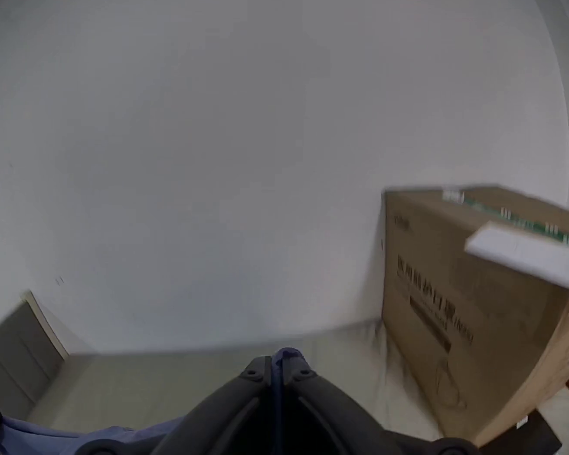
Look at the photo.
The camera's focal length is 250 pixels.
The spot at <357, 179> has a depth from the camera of 0.710 m.
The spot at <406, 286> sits 0.659 m from the camera.
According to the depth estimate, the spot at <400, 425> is 0.435 m from the camera.
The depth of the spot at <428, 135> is 0.679 m.
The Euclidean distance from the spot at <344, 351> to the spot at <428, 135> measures 0.758 m.
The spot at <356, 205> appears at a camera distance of 0.734 m.
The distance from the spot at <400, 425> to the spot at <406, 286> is 0.394 m.
